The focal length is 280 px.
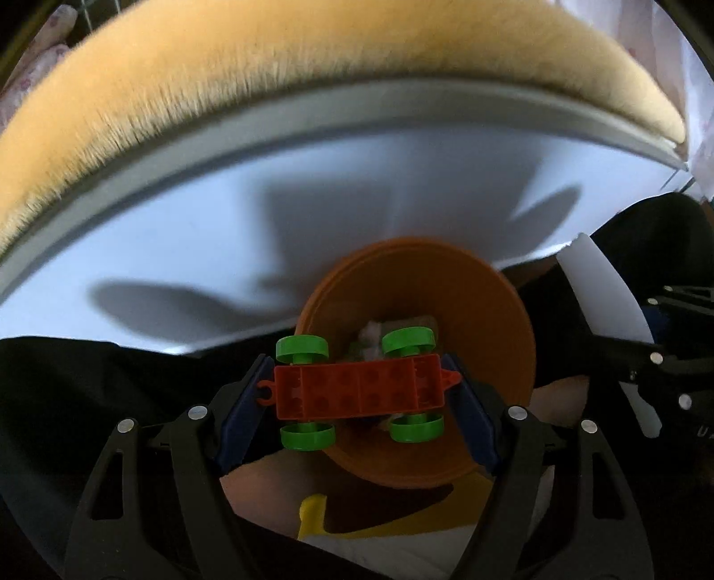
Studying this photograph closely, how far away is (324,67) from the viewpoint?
0.07 metres

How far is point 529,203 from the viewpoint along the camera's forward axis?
0.26m

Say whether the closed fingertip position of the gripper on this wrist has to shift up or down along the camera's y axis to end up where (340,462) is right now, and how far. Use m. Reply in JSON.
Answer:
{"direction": "down", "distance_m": 0.103}

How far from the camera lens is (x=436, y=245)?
0.27 metres

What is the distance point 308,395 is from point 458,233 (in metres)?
0.27

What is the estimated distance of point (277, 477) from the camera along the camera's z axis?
1.270ft

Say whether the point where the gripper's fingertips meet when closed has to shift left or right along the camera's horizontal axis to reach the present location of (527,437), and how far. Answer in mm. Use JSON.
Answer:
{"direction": "right", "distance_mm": 47}

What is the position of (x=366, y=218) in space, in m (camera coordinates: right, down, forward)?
(0.006, -0.059, 0.220)

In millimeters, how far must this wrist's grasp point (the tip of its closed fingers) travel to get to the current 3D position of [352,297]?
184

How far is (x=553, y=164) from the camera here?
0.637 ft

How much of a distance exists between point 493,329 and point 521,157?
0.19m

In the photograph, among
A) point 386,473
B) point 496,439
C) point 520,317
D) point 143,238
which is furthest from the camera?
point 520,317

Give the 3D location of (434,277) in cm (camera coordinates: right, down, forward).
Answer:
(8.8, -1.5, 31.2)

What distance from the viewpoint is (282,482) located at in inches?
15.12

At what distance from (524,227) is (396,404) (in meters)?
0.35

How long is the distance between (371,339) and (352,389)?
1.120ft

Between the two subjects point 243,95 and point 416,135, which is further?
point 416,135

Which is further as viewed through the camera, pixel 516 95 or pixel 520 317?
pixel 520 317

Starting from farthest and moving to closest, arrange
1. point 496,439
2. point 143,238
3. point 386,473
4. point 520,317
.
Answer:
1. point 520,317
2. point 386,473
3. point 143,238
4. point 496,439

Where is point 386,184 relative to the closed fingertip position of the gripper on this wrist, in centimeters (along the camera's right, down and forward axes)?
(1.9, -11.0, 5.4)

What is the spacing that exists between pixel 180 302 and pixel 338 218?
19.3cm

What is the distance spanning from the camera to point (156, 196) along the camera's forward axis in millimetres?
120

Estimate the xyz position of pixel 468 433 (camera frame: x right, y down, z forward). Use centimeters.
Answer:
(3.6, 4.7, 7.7)

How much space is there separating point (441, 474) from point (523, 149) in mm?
281

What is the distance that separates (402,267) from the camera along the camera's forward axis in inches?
11.94

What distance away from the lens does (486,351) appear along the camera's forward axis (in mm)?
308
